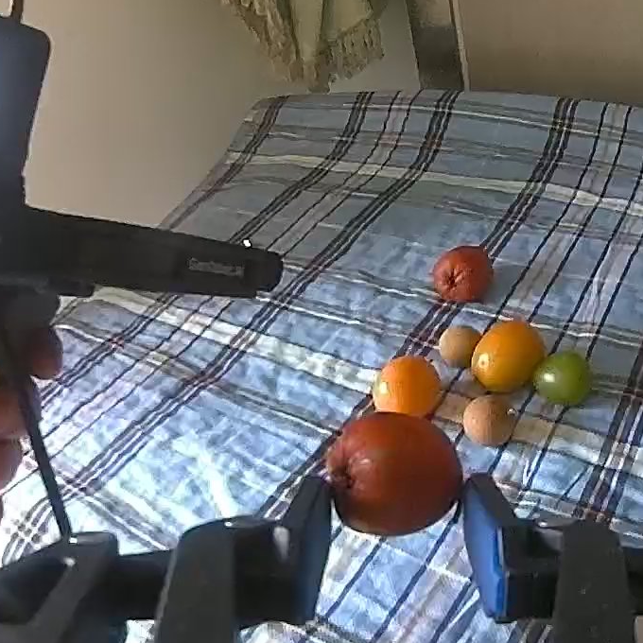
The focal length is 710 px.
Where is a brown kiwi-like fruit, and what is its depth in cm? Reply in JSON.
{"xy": [460, 345], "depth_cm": 36.4}
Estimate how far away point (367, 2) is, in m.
0.66
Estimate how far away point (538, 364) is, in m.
0.34
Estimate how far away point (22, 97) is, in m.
0.17
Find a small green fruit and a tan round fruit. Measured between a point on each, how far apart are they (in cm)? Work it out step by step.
Small green fruit: pixel (564, 378), depth ≈ 32.9 cm
Tan round fruit: pixel (488, 419), depth ≈ 31.6 cm
Difference in the image plane ≈ 4.2 cm
Depth difference = 32.9 - 31.6 = 1.3 cm
Distance = √(difference in the image plane² + depth difference²) = √(4.2² + 1.3²) = 4.4 cm
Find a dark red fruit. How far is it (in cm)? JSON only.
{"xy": [396, 473], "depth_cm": 13.0}
